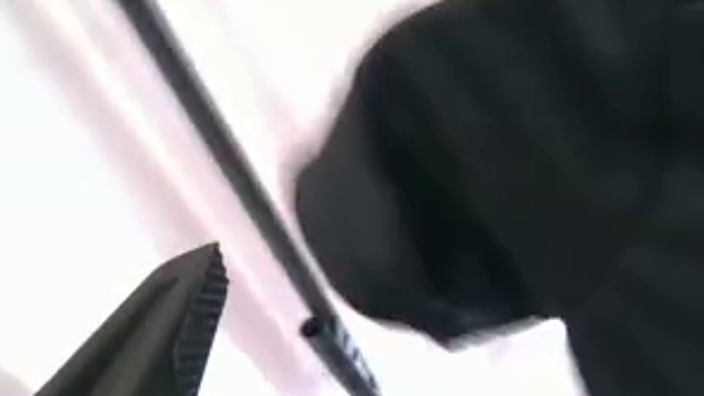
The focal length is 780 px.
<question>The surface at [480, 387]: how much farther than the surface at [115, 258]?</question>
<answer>30.8 cm</answer>
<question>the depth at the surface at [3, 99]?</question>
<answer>95.8 cm</answer>
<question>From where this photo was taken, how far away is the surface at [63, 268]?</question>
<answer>109.7 cm</answer>
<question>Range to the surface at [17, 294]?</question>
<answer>109.5 cm</answer>
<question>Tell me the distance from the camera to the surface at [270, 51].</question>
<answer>105.7 cm</answer>
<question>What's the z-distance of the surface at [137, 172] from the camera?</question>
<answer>108.5 cm</answer>
